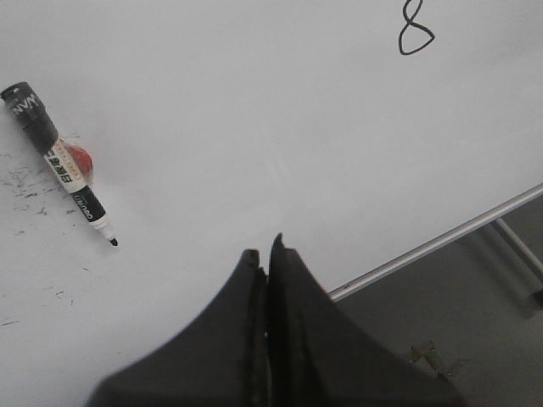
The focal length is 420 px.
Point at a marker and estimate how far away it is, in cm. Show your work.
Pixel: (25, 105)
Edges: (11, 86), (114, 234)
Size in the image = √((114 - 11)² + (234 - 86)²) = 180 px
Physical size ≈ 13.0 cm
Depth = focal length · physical size / size in the image = 420 · 13.0 / 180 = 30.3 cm
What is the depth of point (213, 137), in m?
0.359
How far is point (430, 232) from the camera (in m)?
0.501
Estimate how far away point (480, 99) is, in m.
0.443
